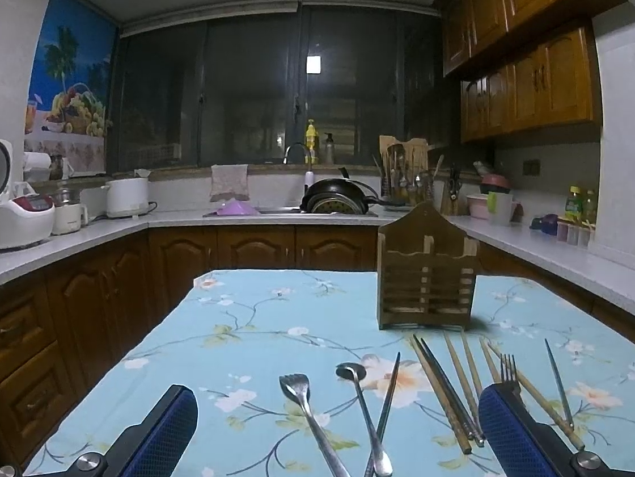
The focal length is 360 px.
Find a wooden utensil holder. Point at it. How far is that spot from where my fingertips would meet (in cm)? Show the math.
Where the fingertips would meet: at (337, 382), depth ≈ 13.1 cm
Wooden utensil holder: at (425, 259), depth ≈ 49.2 cm
Ahead = object depth − fingertip depth = 49.2 − 13.1 = 36.1 cm
Right of the fingertips ≈ 12.2 cm
Down from the fingertips ≈ -7.6 cm
Total distance = √(ahead² + right² + down²) = √(36.1² + 12.2² + (-7.6)²) = 38.9 cm
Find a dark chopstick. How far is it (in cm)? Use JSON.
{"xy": [390, 392], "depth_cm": 37.1}
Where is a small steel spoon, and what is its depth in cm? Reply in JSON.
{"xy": [353, 371], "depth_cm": 41.1}
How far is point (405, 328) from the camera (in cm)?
53.5
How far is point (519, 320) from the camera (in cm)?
57.4
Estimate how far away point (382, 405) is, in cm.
34.7
